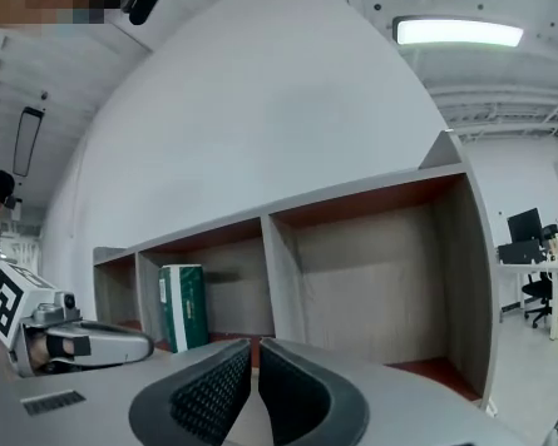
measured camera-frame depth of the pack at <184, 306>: 29.8 cm
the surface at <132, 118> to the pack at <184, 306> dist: 105.1 cm
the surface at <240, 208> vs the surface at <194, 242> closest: The surface at <194, 242>
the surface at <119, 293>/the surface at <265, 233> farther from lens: The surface at <119, 293>
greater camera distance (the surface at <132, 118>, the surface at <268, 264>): The surface at <132, 118>
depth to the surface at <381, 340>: 27.2 cm
